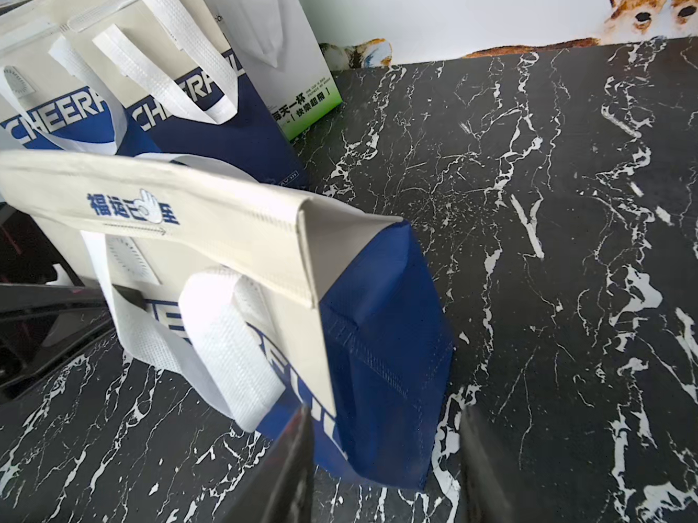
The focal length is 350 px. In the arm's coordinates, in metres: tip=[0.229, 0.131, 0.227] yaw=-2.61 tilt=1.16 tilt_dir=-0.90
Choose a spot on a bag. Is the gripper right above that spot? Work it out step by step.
Bag: pixel (271, 265)
Where the gripper would land: (475, 489)
Offset right in the image: about -0.037 m
Offset up in the image: about 0.042 m
Image right, in the arm's axes = (cos(yaw), sin(yaw)) = (cos(-2.61), sin(-2.61)) = (-0.862, -0.507)
Image up, in the arm's axes = (-sin(yaw), cos(yaw)) = (0.507, -0.862)
Move = offset right * image right + offset up * image up = -0.037 * (-0.862, -0.507) + 0.042 * (0.507, -0.862) = (0.053, -0.017) m
New position = tip + move = (0.229, 0.131) + (0.053, -0.017) = (0.282, 0.114) m
Distance to move = sqrt(0.053^2 + (-0.017)^2) = 0.056 m
Lined up (within 0.02 m)? 0.056 >= 0.02, so no
